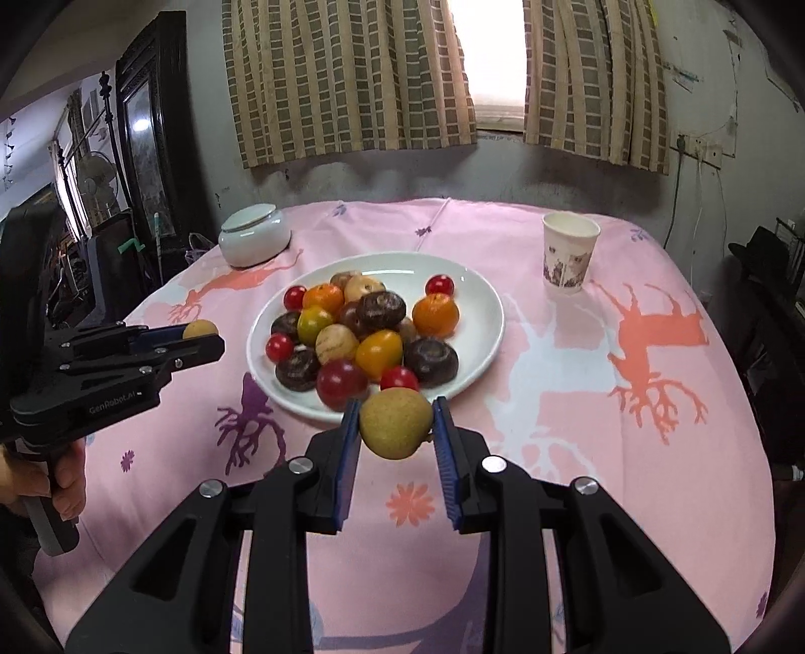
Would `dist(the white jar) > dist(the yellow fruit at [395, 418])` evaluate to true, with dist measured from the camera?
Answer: Yes
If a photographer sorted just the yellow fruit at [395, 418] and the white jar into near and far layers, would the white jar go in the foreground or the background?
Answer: The background
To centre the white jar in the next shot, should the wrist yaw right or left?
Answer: Left
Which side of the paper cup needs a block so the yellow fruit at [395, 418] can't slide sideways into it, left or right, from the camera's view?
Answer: Left
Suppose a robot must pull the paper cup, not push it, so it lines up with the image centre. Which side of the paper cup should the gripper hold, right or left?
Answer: Left
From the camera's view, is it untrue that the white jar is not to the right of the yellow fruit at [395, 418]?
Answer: No
